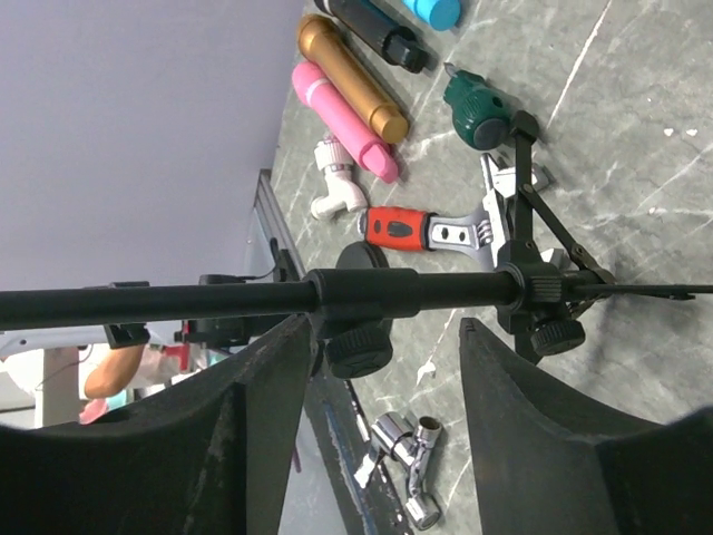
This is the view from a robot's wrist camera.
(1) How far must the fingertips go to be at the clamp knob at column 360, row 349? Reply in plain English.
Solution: The gap between the jaw tips and the clamp knob at column 360, row 349 is about 11 mm.
